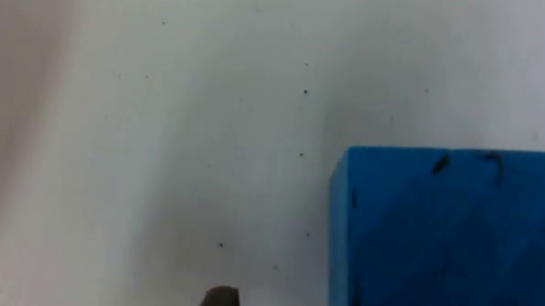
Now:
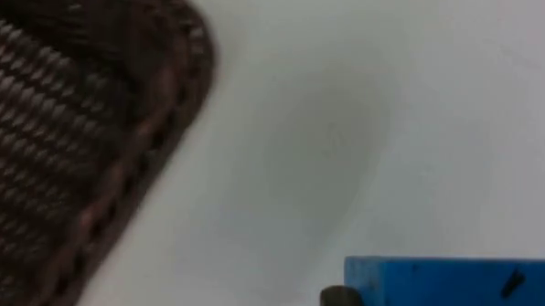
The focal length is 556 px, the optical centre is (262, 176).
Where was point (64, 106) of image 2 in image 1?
out of view
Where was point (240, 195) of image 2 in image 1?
[154, 278]
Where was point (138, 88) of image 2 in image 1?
out of view
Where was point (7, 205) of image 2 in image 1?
out of view
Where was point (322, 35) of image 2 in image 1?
out of view
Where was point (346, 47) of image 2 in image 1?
out of view
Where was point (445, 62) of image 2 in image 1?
out of view
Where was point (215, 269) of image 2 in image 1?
out of view
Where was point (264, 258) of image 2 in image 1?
out of view
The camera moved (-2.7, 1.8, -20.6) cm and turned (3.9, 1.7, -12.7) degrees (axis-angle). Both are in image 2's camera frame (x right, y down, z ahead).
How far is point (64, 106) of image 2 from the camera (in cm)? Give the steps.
Match in image 1: out of view, so can't triangulate
Estimated depth ≈ 35.1 cm
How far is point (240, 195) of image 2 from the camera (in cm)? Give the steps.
Match in image 1: (154, 278)
Lens distortion: small
Without the rotation = (154, 278) rotated by (-3.9, -1.7, 12.7) degrees = (111, 289)
Parallax in x = 111 − 240 = -129 px
Pixels from centre = 111 − 262 = -151 px
Depth = (focal length × move right − pixels from centre × move ahead) ÷ parallax = (556 × (-2.7) − (-151) × (-20.6)) ÷ (-129) = (-1501.2 − 3110.6) ÷ (-129) = -4611.8 ÷ (-129) = 35.8 cm
